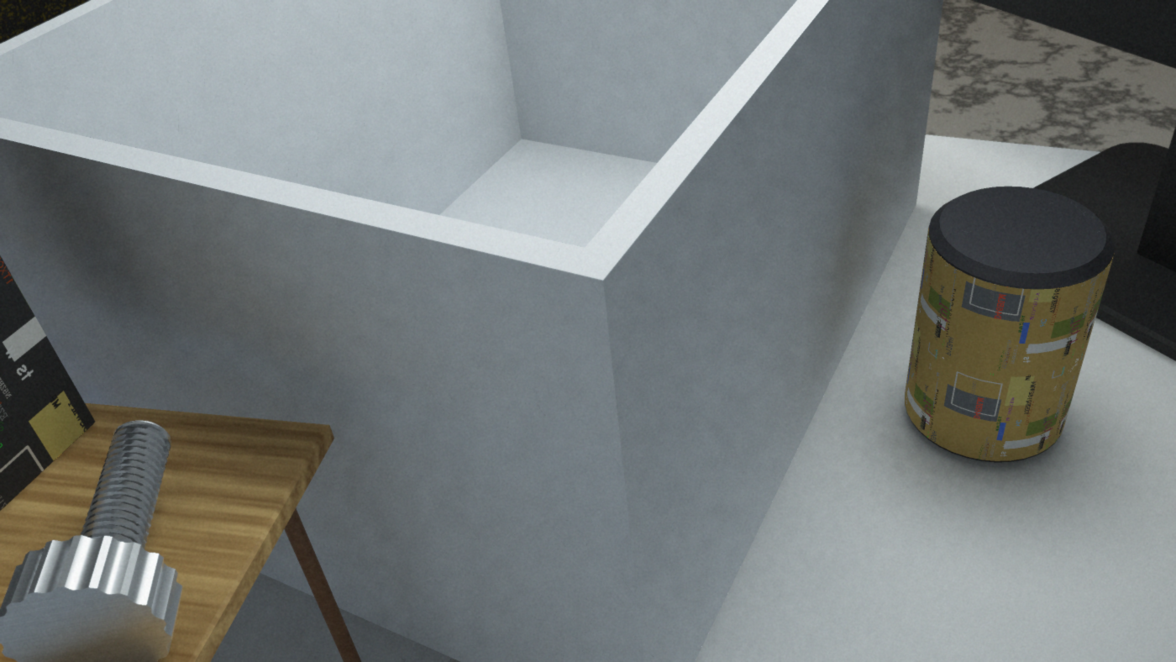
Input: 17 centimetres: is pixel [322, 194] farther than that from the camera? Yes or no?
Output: Yes.
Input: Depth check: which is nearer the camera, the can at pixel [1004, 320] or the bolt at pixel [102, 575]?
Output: The bolt.
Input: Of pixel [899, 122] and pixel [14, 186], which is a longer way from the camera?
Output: Pixel [899, 122].
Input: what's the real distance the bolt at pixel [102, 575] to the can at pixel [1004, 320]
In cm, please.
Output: Roughly 34.4 centimetres.
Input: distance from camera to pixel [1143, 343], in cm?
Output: Roughly 52.0 centimetres.
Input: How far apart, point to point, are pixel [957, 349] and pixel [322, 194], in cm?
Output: Roughly 28.5 centimetres.
